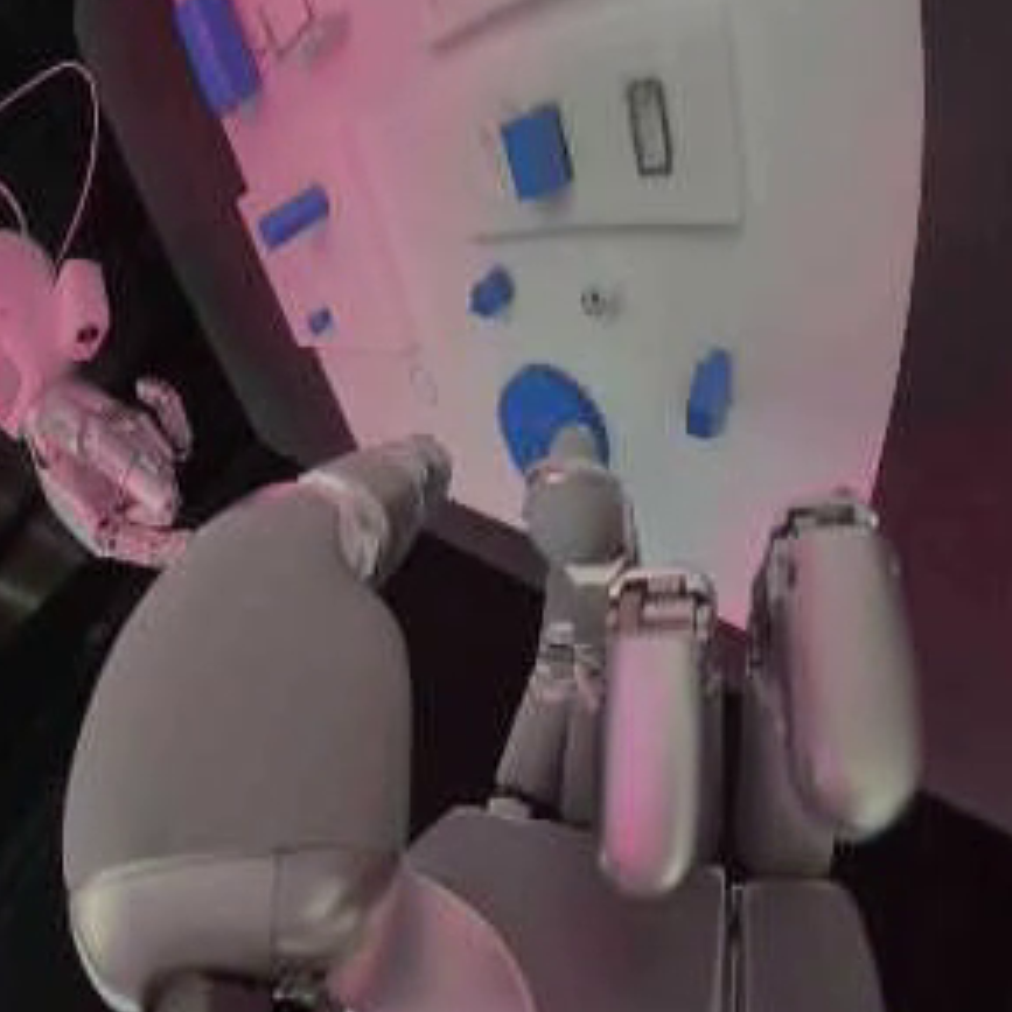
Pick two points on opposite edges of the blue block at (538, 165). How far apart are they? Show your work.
True span: about 2.3 cm
Edge pixels: (527, 113), (546, 198)
Span in pixels = sqrt((546 - 527)^2 + (198 - 113)^2) = 87 px
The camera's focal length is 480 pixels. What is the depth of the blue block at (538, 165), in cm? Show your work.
Depth = focal length * true span / span in pixels = 480 * 2.3 / 87 = 12.7 cm
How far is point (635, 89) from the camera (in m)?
0.11
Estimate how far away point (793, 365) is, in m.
0.14
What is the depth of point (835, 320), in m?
0.12
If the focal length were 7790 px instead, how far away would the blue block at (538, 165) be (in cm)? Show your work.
Depth = focal length * true span / span in pixels = 7790 * 2.3 / 87 = 205.9 cm
